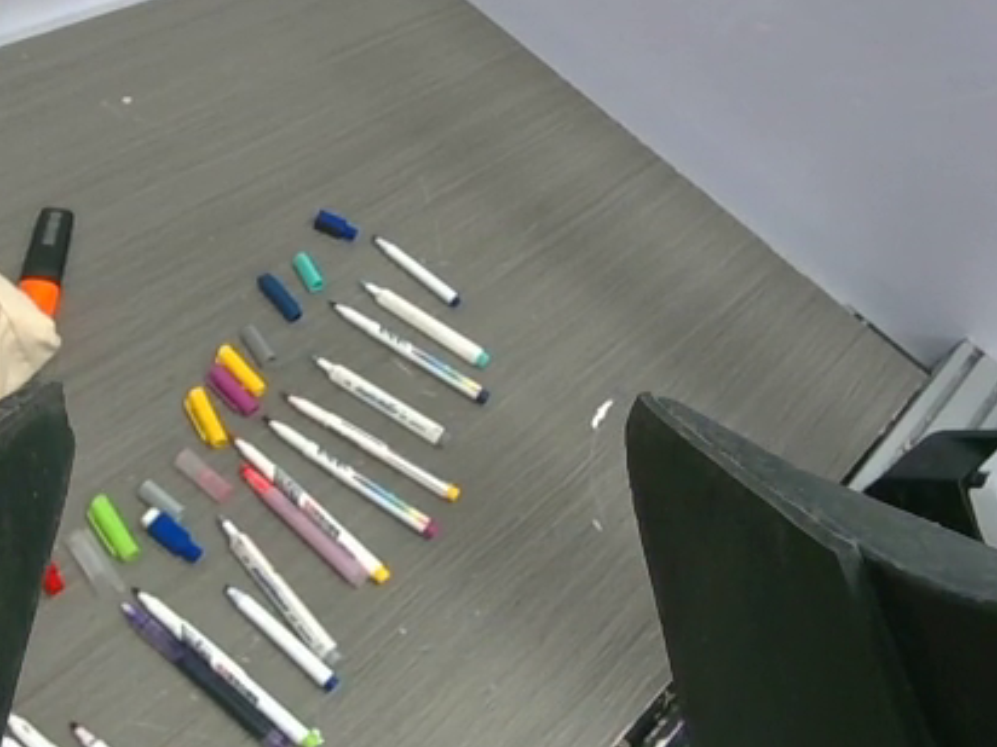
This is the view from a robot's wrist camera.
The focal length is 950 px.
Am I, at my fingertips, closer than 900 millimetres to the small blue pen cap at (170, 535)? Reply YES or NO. YES
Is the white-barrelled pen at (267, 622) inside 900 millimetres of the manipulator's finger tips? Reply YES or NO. YES
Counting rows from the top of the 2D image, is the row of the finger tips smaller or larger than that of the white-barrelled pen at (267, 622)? smaller
